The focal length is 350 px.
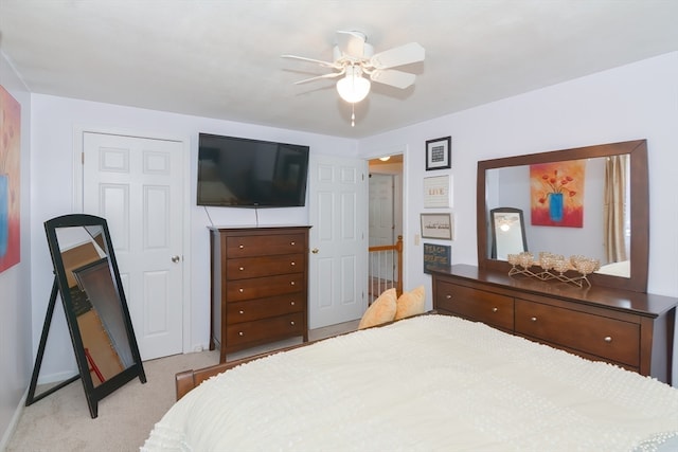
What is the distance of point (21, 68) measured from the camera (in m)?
2.25

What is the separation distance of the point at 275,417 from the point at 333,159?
133 inches

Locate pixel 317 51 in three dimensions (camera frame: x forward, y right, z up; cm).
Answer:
(198, -12, 100)

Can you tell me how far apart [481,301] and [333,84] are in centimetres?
194

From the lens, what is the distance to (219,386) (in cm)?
130

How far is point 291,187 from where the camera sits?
383 centimetres

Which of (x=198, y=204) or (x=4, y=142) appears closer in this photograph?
(x=4, y=142)

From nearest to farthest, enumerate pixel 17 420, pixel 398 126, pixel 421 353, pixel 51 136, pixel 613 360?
1. pixel 421 353
2. pixel 613 360
3. pixel 17 420
4. pixel 51 136
5. pixel 398 126

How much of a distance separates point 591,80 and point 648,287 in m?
1.39

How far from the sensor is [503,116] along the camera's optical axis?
2869 millimetres

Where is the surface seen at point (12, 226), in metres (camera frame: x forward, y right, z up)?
(2.16, -2.04, 0.00)

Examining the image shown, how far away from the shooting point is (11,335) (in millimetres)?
2201

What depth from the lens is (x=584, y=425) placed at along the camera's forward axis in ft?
3.41

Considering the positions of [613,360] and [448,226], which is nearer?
[613,360]

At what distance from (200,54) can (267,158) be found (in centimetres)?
159

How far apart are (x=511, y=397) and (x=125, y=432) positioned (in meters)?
2.33

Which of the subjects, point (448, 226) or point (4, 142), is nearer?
point (4, 142)

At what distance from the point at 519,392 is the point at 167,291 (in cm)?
312

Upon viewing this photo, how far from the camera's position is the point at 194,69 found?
7.41 ft

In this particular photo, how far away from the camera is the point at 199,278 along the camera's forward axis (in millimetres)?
3494

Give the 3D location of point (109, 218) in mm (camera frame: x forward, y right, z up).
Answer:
(3051, -2025, 65)

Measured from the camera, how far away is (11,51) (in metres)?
2.01

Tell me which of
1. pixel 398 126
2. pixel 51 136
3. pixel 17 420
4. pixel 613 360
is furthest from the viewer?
pixel 398 126
